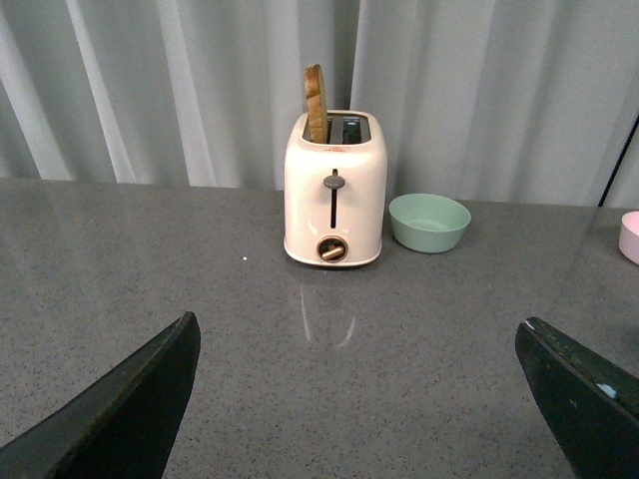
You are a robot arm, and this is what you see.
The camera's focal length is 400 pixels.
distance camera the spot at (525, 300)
494 mm
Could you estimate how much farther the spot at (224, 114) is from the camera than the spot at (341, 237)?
201 mm
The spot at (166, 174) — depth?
797 mm
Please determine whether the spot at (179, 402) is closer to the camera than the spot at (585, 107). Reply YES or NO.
YES
